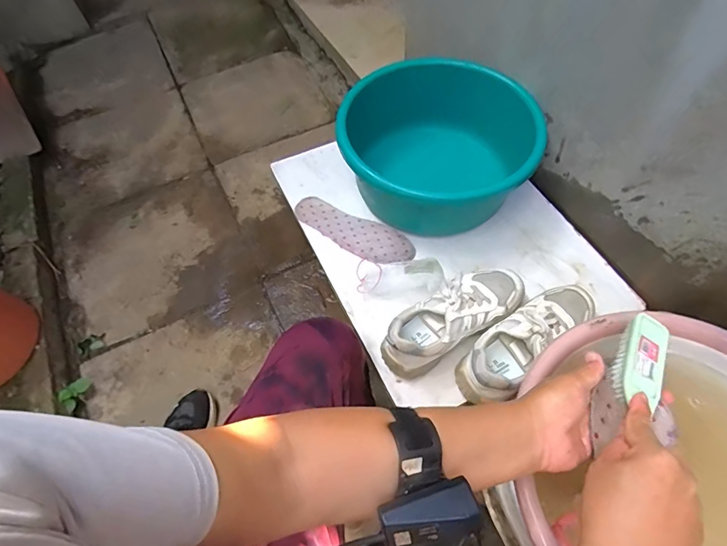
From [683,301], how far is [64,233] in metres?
1.52

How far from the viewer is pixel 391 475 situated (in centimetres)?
32.8

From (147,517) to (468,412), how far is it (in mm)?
253

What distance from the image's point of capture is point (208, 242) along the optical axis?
1269mm

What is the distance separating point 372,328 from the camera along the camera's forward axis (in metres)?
0.71

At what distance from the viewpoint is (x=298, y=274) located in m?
1.20

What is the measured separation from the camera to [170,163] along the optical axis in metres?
1.43

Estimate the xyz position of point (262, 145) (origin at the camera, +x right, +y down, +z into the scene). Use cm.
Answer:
(-34.0, -42.9, 148.0)

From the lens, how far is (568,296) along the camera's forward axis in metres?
0.67

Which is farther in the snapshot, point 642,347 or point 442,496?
point 642,347

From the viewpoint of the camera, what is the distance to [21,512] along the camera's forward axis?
0.17m

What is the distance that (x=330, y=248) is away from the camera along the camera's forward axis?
0.80 m

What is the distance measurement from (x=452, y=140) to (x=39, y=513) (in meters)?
0.86

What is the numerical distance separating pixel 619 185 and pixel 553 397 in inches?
17.95

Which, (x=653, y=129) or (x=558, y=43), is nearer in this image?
(x=653, y=129)

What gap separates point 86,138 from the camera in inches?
61.99

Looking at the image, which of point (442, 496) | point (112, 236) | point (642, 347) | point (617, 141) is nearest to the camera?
point (442, 496)

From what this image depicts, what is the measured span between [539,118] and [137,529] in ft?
2.62

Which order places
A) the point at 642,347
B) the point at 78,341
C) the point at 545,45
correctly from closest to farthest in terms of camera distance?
the point at 642,347 < the point at 545,45 < the point at 78,341

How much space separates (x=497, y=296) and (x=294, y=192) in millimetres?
440

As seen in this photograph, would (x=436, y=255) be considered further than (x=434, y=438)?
Yes

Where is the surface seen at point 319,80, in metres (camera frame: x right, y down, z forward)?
(-0.166, -0.732, 1.663)

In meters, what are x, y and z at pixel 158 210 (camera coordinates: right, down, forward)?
(-0.635, -0.194, 1.355)
